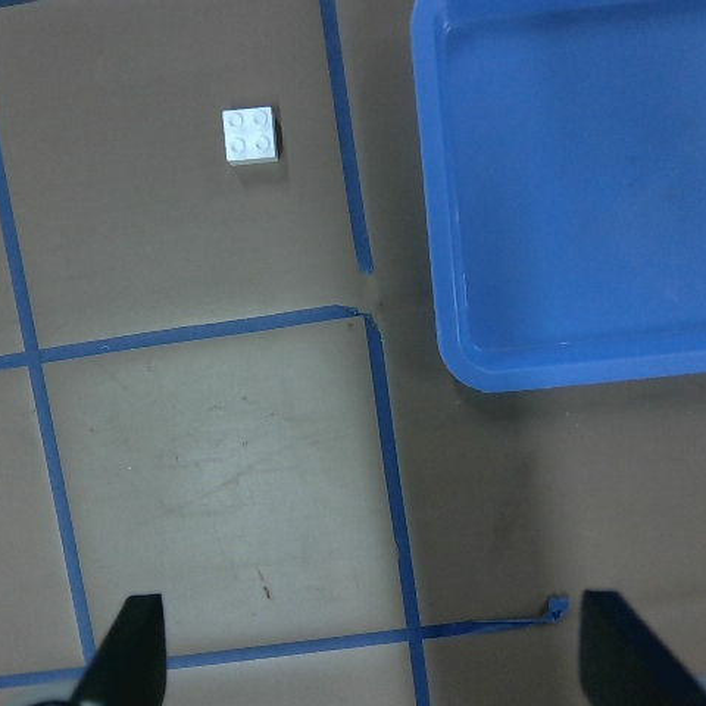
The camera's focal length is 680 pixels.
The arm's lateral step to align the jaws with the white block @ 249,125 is 6.1 centimeters left.
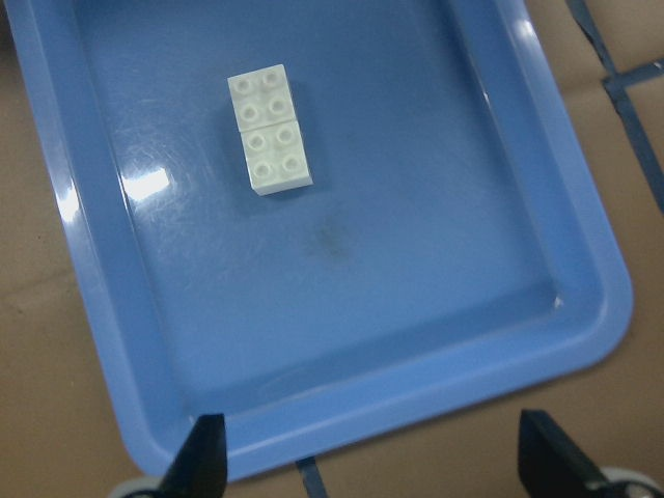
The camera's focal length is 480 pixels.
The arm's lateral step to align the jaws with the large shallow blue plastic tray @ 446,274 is 5.0 centimeters right.
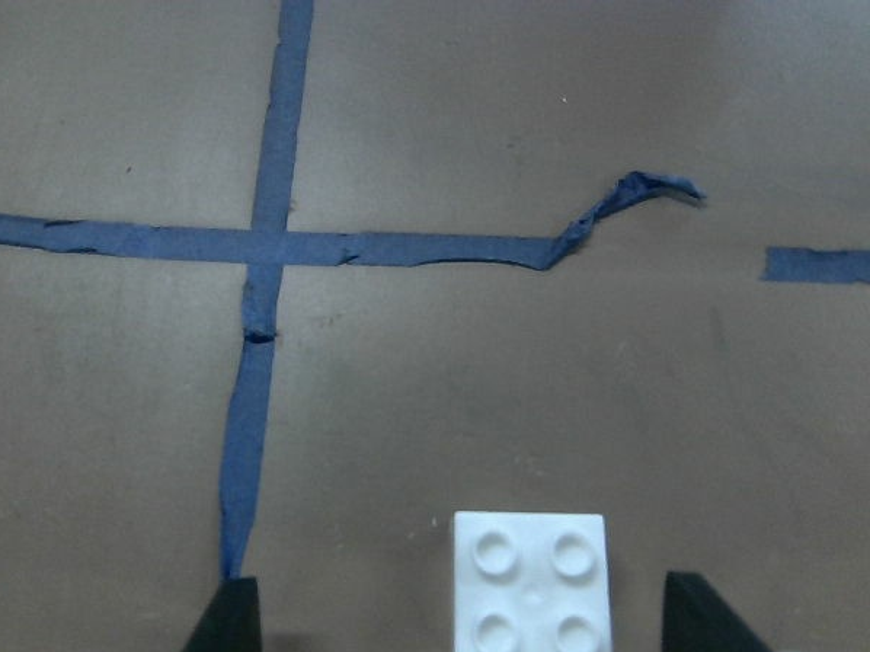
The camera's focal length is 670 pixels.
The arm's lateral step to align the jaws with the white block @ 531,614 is 1.4 centimeters right.
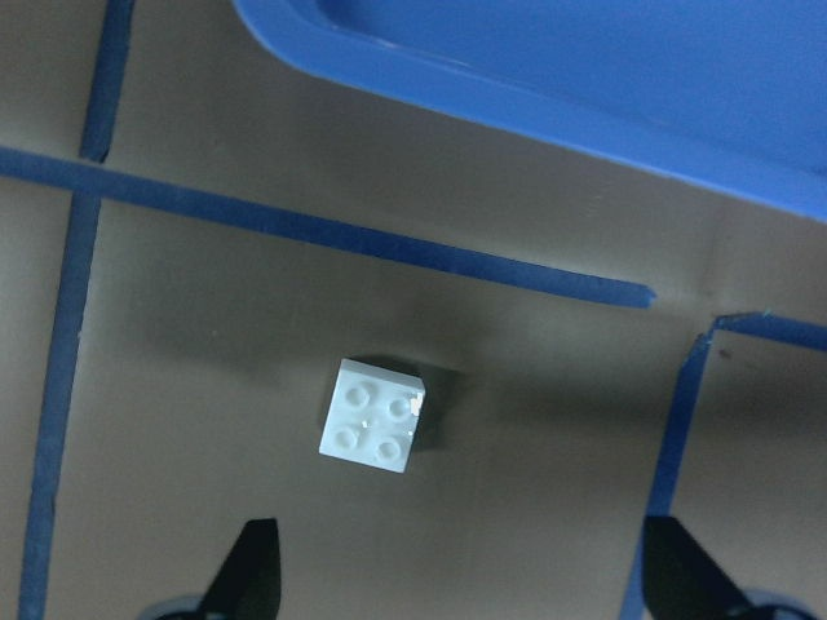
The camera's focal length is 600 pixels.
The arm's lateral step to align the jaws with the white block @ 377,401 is 2.7 centimeters left.
